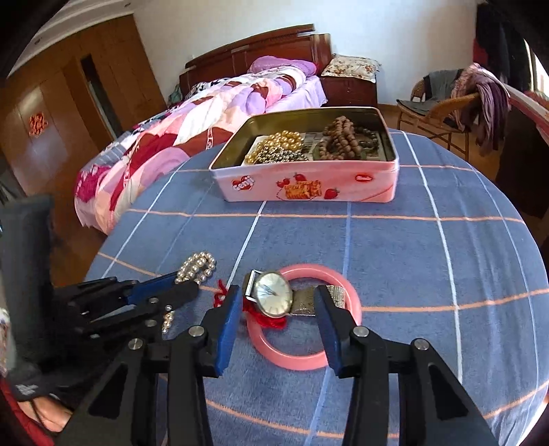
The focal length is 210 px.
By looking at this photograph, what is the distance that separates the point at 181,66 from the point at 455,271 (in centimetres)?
349.7

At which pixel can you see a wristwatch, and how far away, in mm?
(275,297), 127 mm

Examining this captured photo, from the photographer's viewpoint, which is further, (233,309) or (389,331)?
(389,331)

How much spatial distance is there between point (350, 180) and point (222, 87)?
1574 millimetres

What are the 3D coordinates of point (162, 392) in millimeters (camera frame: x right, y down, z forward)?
(-88, 120, 110)

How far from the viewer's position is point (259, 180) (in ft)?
0.685

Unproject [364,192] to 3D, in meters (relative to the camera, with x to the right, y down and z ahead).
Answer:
(0.084, -0.041, 0.187)

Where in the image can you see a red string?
(265, 320)

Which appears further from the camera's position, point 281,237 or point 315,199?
point 315,199

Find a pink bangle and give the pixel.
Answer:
[309, 359]

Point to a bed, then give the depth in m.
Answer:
[178,134], 0.736 m

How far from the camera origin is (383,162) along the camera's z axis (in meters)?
0.157

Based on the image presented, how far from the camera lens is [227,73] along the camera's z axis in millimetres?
1864

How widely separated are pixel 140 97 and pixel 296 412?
3717 mm

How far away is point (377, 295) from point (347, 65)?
2084mm

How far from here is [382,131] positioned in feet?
0.739

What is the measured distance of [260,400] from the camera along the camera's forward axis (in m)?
0.103

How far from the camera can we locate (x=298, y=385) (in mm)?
107

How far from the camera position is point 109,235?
260 mm

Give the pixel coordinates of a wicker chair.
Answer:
[443,113]

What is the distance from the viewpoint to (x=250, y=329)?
0.132m

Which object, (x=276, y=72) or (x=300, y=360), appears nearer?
(x=300, y=360)

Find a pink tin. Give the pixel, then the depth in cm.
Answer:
[309, 187], 20.1 cm
